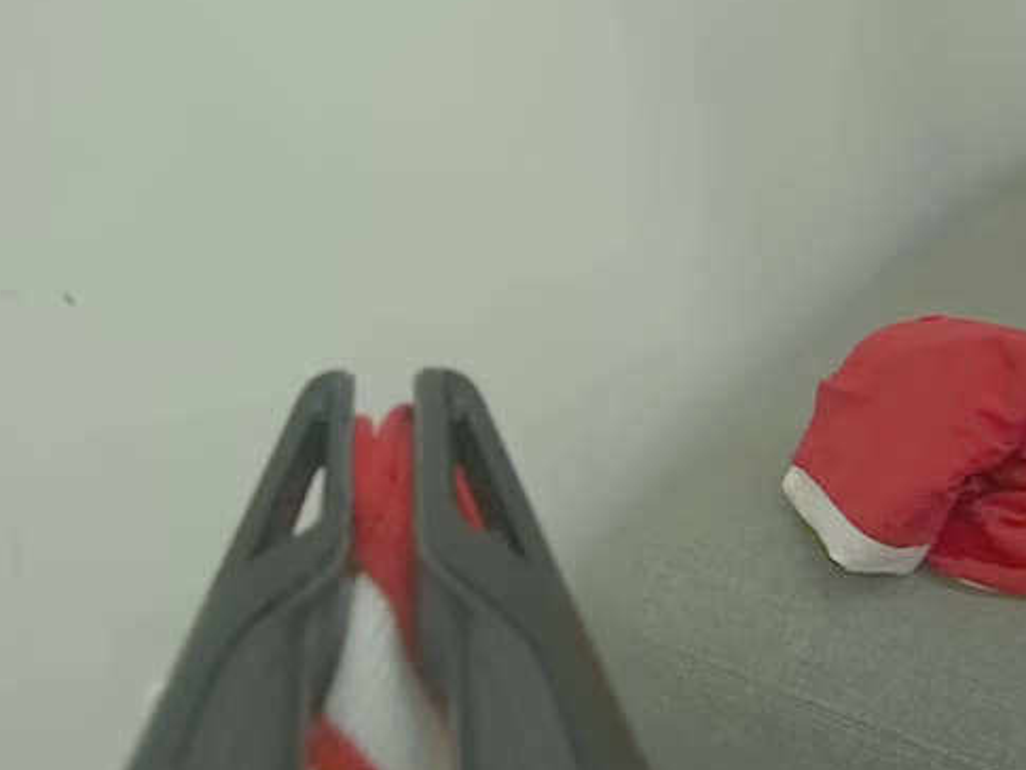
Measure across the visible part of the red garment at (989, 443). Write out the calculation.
Actual span ~ 13.0 cm
Edge pixels: (968, 581), (1007, 328)
Span in pixels = sqrt((1007 - 968)**2 + (581 - 328)**2) = 256 px
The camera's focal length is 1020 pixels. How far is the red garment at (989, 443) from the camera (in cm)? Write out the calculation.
Distance = focal length * actual span / span in pixels = 1020 * 13.0 / 256 = 51.8 cm
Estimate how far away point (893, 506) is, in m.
0.51
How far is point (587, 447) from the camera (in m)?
0.85
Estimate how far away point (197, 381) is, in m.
0.63
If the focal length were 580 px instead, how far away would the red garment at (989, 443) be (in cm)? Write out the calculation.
Distance = focal length * actual span / span in pixels = 580 * 13.0 / 256 = 29.5 cm
